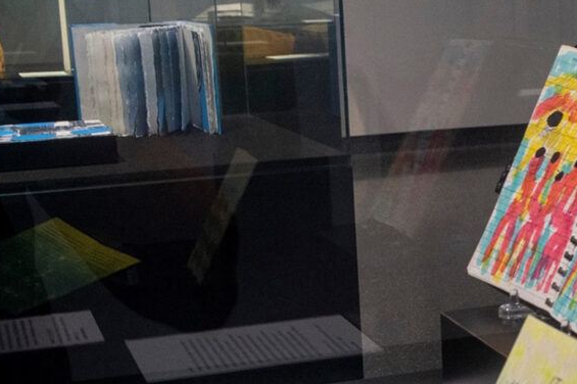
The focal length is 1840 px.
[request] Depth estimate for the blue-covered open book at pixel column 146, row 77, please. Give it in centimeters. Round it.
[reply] 227
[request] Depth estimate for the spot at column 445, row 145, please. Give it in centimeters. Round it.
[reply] 273
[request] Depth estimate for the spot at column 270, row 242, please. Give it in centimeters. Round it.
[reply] 240
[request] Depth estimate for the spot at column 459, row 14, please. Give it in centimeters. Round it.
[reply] 260
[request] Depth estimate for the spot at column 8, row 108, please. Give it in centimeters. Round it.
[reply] 222
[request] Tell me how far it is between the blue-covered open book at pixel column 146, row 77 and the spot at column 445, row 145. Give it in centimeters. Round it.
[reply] 59
